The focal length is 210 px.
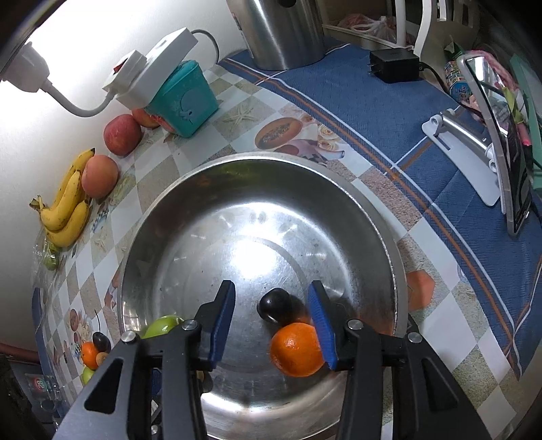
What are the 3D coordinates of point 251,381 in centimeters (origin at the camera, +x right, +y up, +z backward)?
(-1.5, -11.9, -13.5)

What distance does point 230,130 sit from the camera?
0.729 ft

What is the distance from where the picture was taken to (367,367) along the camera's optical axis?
0.052m

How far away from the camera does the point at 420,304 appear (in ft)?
0.384

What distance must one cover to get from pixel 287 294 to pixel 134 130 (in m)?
0.352

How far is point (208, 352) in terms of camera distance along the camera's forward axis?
65 mm

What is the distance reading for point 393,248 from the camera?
0.108m

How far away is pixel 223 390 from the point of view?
0.136 meters

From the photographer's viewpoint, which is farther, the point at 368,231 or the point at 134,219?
the point at 134,219

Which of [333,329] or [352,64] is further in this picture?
[352,64]

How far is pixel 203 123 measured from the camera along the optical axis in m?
0.244

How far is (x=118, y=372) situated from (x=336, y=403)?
0.127m

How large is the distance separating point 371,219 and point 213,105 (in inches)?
9.67

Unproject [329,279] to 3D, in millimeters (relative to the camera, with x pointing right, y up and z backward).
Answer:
(43, -33, -144)

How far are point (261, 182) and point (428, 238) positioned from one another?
144 mm

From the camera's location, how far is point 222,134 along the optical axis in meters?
0.224

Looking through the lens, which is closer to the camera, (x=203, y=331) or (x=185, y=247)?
(x=203, y=331)

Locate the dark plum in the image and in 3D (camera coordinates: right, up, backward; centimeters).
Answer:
(273, 306), at (0.3, -4.6, -12.4)
